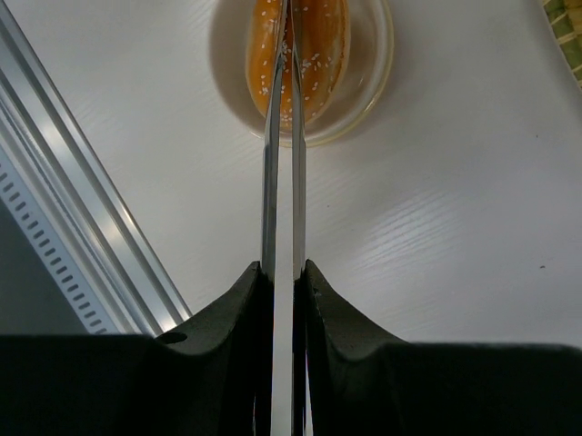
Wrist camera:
Query: Can you tell how far the point at (530, 158) is from the camera?
Result: Around 23.9 centimetres
Query: The point at (125, 224): less than 20 centimetres from camera? (yes/no)
Result: No
Query: Any idea how far the point at (530, 158) is from the point at (75, 282)?
Result: Around 42.4 centimetres
Query: What's the camera's distance to the point at (75, 282)?
Result: Around 37.0 centimetres
Query: depth check: the point at (285, 382) vs the point at (389, 39), which is farther
Result: The point at (285, 382)
Query: The point at (241, 226): less than 20 centimetres from camera? (yes/no)
Result: No
